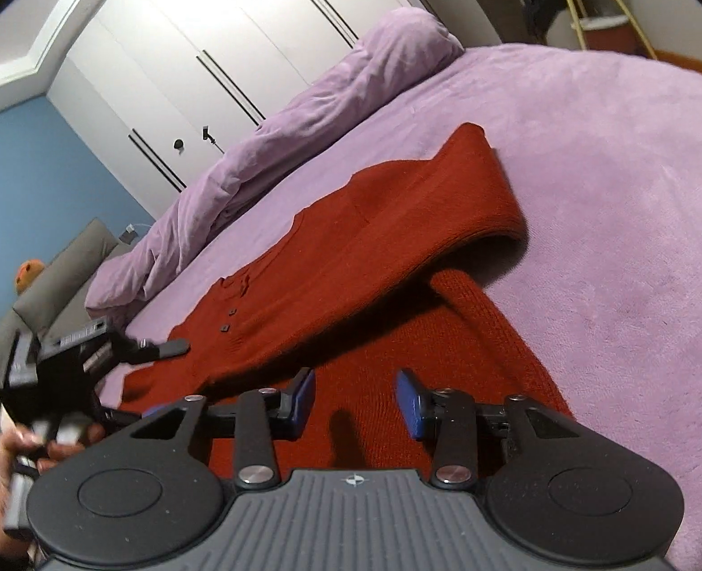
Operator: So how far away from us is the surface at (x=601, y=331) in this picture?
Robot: About 10.7 centimetres.
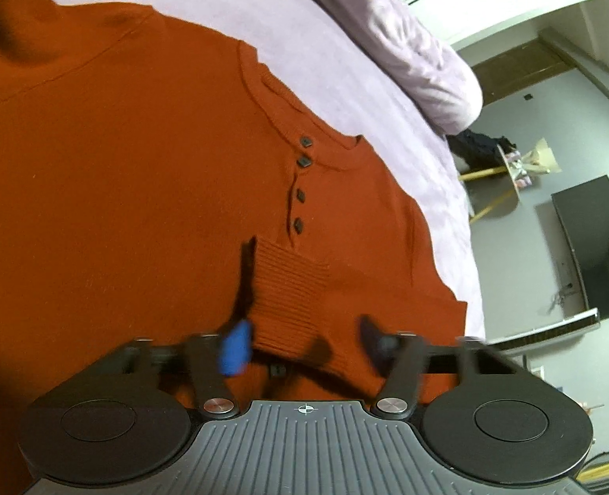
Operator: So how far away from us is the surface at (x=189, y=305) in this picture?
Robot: About 13.8 centimetres.
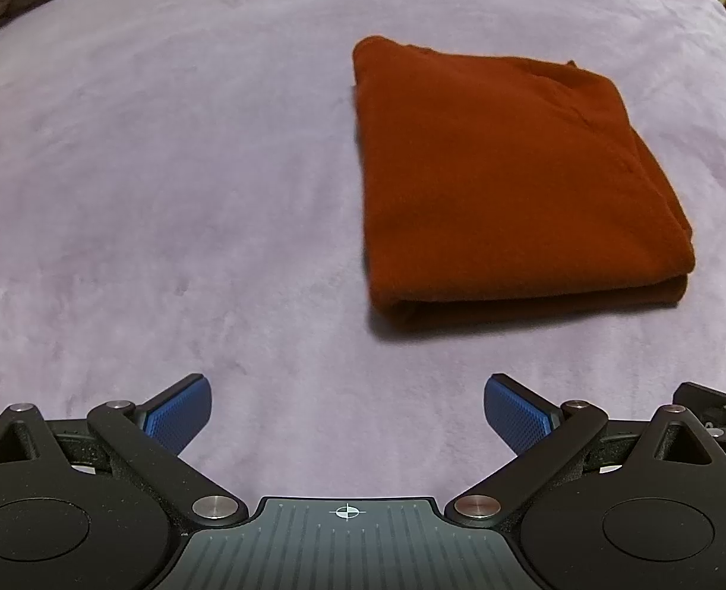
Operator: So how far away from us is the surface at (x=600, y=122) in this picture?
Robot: About 30.1 centimetres.
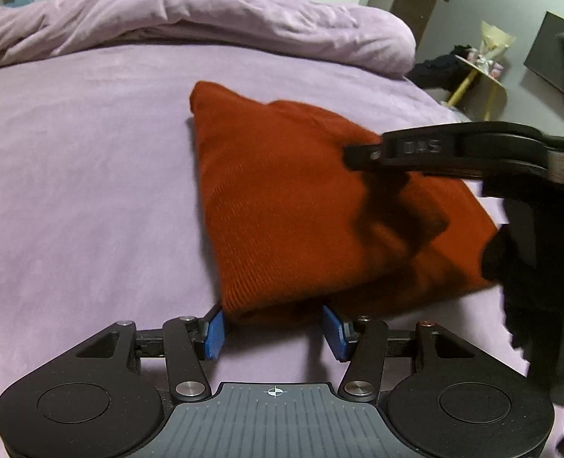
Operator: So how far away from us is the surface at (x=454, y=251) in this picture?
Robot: About 21.4 centimetres.
